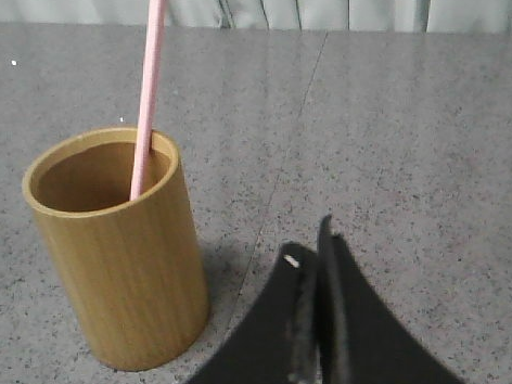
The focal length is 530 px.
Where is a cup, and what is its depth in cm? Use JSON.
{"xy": [126, 256], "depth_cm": 27.9}
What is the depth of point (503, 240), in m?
0.410
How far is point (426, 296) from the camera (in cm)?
37.0
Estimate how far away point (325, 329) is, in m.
0.091
